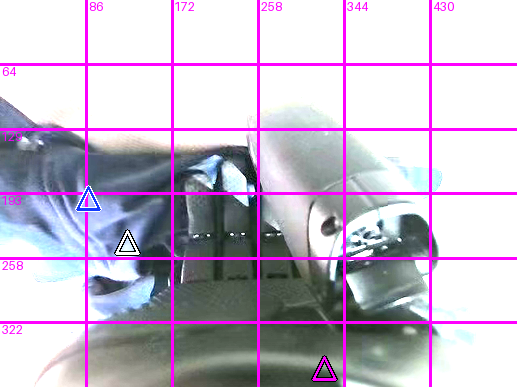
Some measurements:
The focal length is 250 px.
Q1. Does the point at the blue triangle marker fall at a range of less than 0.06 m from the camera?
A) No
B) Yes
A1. A)

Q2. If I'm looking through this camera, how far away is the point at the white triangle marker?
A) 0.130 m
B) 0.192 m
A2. A)

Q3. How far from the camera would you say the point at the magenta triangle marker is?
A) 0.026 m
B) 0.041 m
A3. B)

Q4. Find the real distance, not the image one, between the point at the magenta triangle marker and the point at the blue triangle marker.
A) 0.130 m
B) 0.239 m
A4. A)

